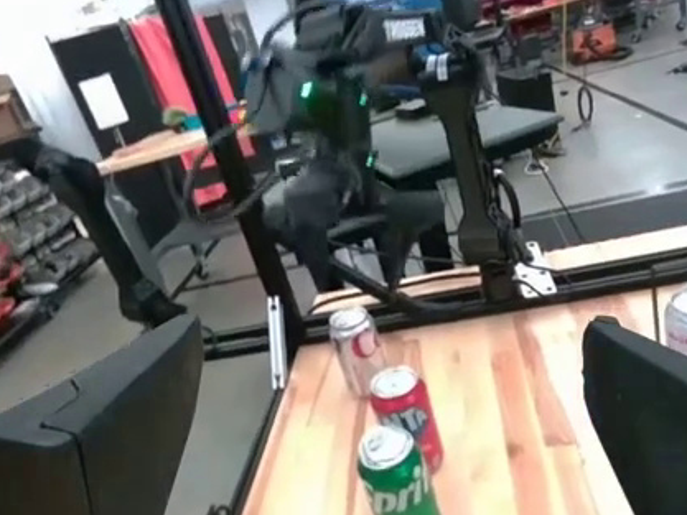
camera range to the spot at pixel (x=107, y=152): 3.2 m.
depth at the spot at pixel (x=648, y=226): 2.6 m.
depth order the spot at pixel (x=299, y=237) vs the spot at pixel (x=182, y=168) - farther: The spot at pixel (x=182, y=168).
range to the spot at pixel (x=572, y=194): 3.2 m.
distance between the spot at pixel (x=299, y=237) and the spot at pixel (x=572, y=194): 3.0 m.
the spot at pixel (x=664, y=417)/the spot at pixel (x=124, y=106) farther from lens: The spot at pixel (x=124, y=106).
line length the spot at pixel (x=664, y=417) to the spot at pixel (x=182, y=168): 3.6 m.
